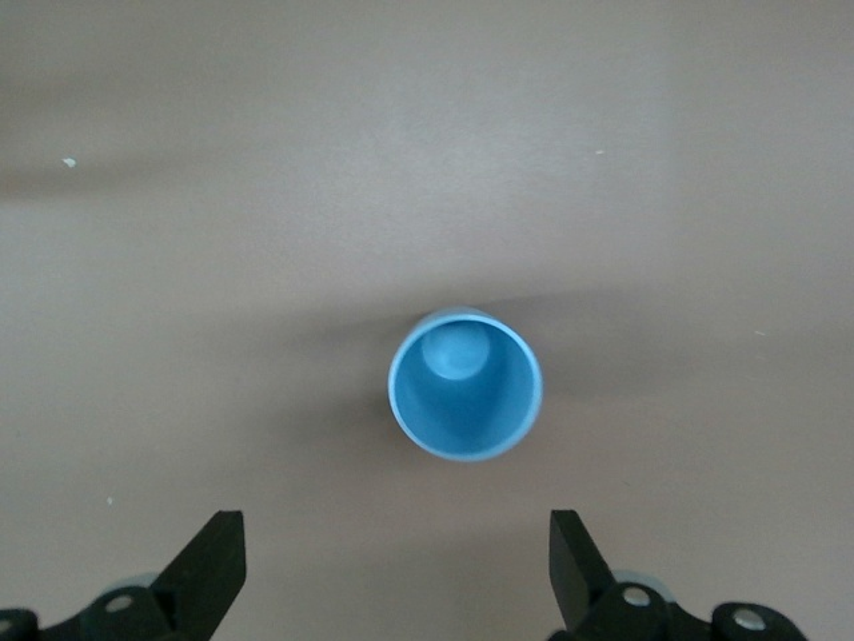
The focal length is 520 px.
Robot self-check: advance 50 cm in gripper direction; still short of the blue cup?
No
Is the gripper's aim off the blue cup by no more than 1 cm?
No
